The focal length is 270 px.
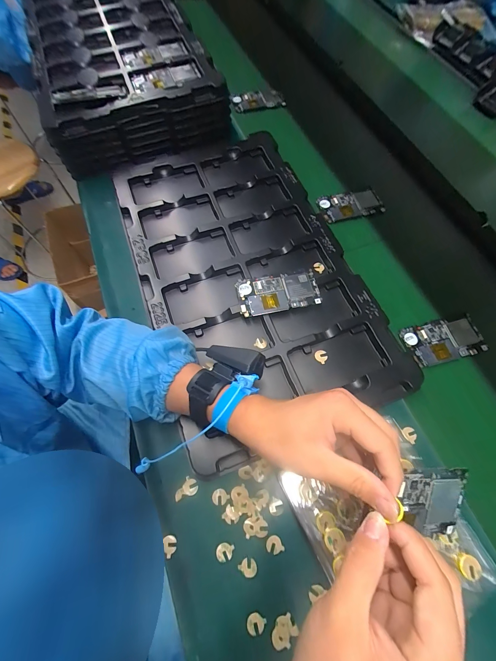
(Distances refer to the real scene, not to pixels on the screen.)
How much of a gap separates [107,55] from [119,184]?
28.6 centimetres

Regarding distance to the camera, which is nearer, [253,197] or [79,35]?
[253,197]

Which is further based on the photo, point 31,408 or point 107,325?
point 107,325

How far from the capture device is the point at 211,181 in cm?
50.8

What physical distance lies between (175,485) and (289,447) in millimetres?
189

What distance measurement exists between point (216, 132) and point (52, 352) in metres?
0.528

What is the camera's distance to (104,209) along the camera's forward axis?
505mm

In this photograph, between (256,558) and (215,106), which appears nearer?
(256,558)

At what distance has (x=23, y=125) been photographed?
1.389 meters

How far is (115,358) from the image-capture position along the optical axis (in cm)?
31.4

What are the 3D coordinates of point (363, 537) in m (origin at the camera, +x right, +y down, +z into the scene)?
(0.084, 0.149, 0.195)

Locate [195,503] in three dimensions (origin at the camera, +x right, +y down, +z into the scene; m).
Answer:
(-0.065, 0.211, 0.330)

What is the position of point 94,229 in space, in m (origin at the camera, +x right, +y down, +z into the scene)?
(-0.281, -0.184, 0.495)

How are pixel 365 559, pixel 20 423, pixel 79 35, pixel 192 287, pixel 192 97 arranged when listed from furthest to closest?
pixel 79 35 → pixel 192 97 → pixel 192 287 → pixel 20 423 → pixel 365 559

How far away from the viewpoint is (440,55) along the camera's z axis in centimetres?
82.4

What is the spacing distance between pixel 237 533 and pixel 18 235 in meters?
1.574

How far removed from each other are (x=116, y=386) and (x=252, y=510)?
0.712 ft

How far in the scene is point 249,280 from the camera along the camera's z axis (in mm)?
427

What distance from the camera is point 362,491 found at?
0.675 feet

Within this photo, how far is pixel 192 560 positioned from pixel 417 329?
1.451 ft

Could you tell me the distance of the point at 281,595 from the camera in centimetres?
29.5

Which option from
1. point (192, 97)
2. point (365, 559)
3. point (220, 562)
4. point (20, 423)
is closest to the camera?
point (365, 559)

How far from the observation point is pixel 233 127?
561 mm
